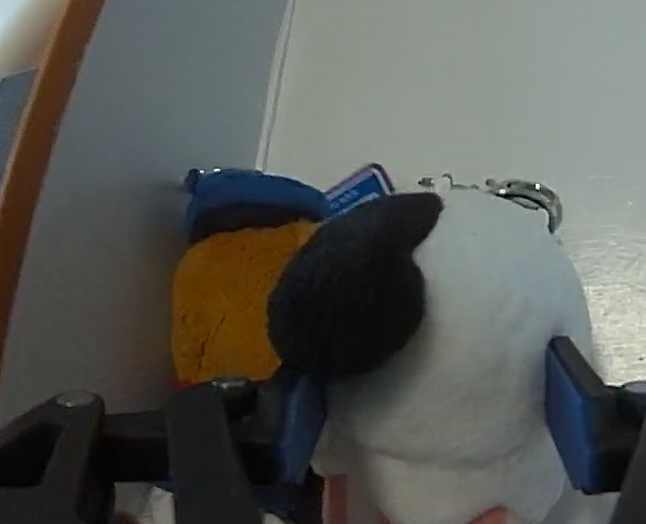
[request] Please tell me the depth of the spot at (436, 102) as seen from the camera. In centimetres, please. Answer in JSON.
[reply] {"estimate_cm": 26.0}
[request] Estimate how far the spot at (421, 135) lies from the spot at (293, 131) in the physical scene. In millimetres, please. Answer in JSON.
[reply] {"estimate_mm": 54}
